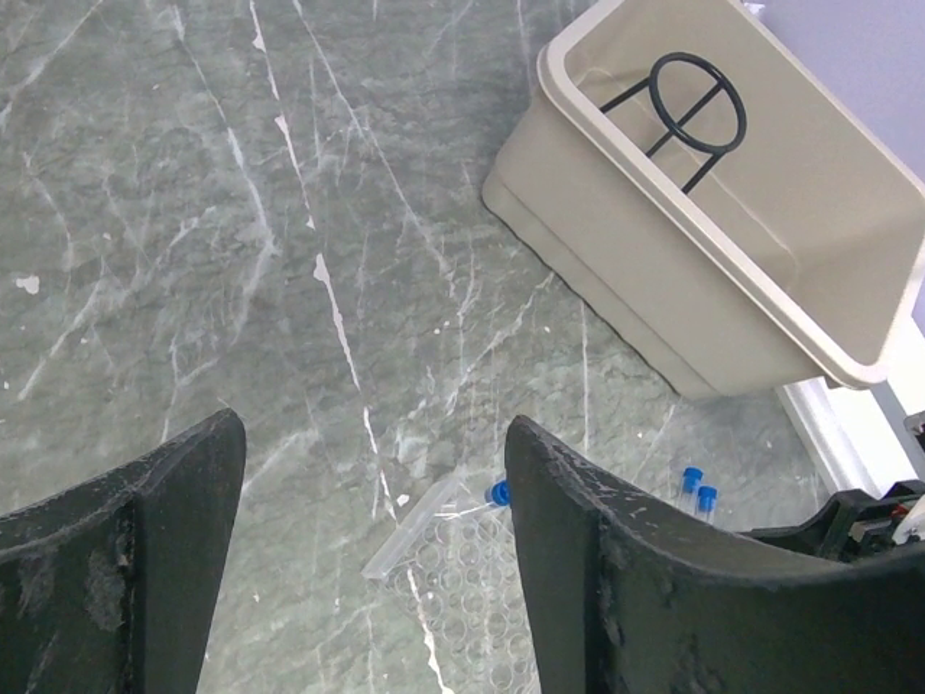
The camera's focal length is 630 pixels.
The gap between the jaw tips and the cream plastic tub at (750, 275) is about three hundred eight millimetres.
